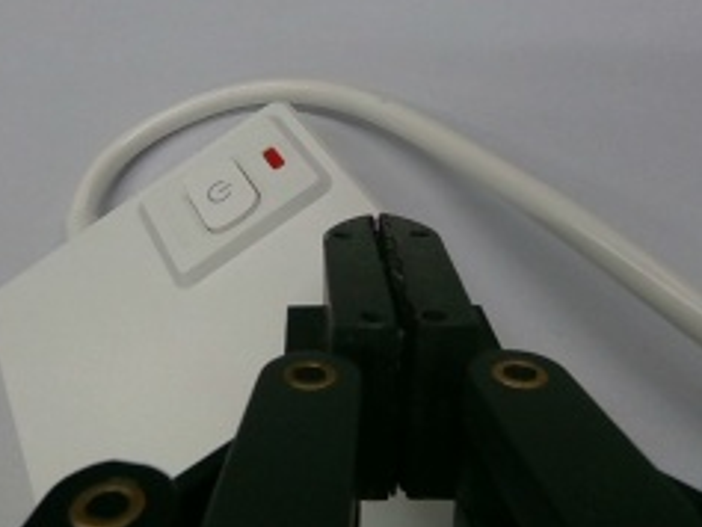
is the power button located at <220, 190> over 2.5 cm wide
No

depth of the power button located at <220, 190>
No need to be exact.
14 cm

